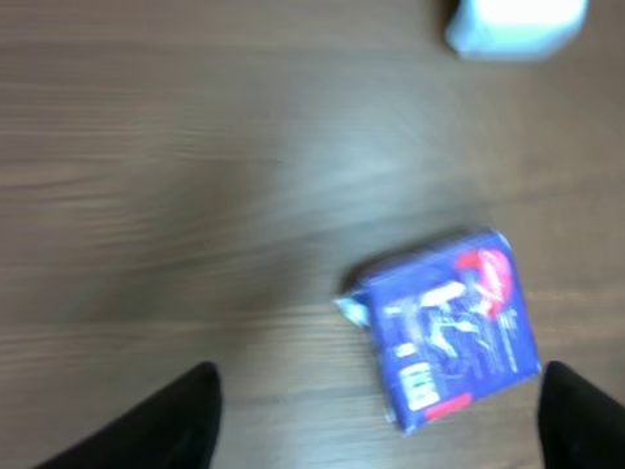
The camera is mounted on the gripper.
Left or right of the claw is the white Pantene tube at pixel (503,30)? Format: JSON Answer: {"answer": "right"}
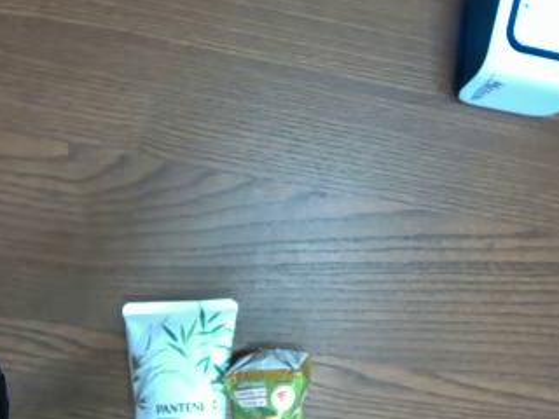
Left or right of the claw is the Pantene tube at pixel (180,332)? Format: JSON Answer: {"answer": "left"}
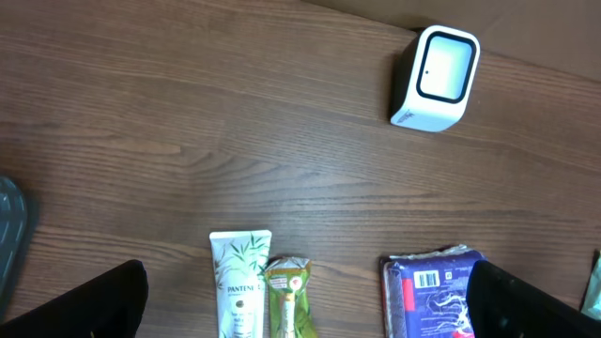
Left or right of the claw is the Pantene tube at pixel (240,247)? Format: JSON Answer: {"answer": "left"}
